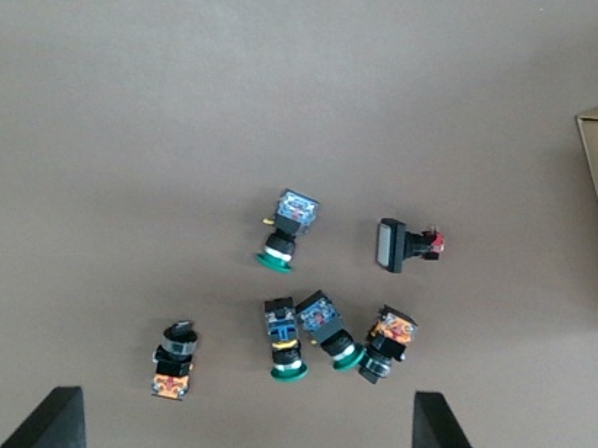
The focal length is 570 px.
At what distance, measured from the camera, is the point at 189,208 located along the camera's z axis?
566mm

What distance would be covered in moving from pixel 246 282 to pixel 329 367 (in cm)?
12.9

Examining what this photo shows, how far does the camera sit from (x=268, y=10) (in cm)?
53.3

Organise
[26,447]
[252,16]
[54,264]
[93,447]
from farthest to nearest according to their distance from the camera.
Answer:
[93,447] > [54,264] > [252,16] > [26,447]

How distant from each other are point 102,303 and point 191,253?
10.6 cm

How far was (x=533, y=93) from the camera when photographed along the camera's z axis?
0.57 metres

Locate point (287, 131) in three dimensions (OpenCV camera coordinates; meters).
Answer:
(-0.012, -0.092, 0.557)

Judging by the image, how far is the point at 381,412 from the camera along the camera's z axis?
2.052 feet

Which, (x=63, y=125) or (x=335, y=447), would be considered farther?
(x=335, y=447)

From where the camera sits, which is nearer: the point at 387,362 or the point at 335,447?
the point at 387,362

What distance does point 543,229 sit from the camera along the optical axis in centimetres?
59.6

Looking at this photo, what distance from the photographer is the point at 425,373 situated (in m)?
0.62

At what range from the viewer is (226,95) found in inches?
21.49

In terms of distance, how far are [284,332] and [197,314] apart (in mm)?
96

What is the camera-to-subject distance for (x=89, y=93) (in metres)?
0.54

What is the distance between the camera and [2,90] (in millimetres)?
530

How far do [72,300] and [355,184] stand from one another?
314 mm

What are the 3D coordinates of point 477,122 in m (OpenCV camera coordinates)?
(0.181, -0.103, 0.569)

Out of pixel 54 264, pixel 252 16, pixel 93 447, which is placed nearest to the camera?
pixel 252 16

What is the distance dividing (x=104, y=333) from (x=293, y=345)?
0.20 m

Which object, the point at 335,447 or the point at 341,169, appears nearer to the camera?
the point at 341,169

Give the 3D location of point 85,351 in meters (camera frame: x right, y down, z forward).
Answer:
(-0.223, 0.132, 0.588)

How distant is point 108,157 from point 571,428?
1.920 feet
